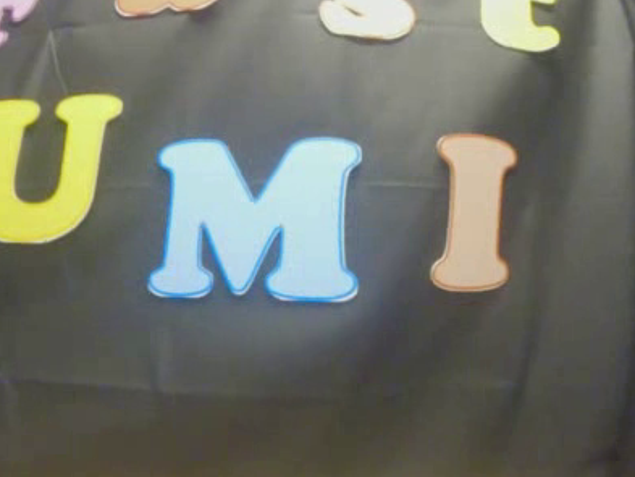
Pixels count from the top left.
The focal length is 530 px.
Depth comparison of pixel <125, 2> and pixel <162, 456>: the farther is pixel <125, 2>.
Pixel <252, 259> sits 835mm from the camera.
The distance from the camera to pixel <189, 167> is 861mm.
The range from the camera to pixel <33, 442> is 765mm.
